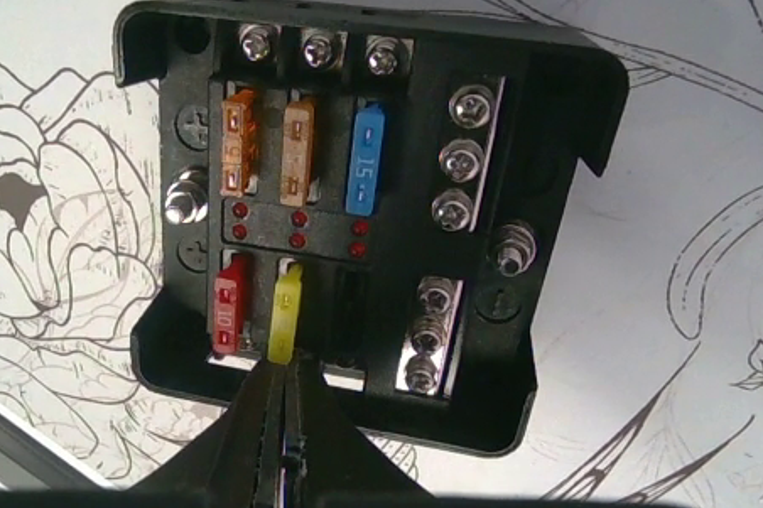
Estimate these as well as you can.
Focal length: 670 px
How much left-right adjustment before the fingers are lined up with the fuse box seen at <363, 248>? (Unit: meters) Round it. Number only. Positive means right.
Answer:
0.02
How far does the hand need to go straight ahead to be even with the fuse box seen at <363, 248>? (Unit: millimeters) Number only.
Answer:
10
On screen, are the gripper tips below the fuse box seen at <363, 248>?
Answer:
Yes
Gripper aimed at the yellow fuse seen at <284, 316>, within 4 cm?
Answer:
Yes
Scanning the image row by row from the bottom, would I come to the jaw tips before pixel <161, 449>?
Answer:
No
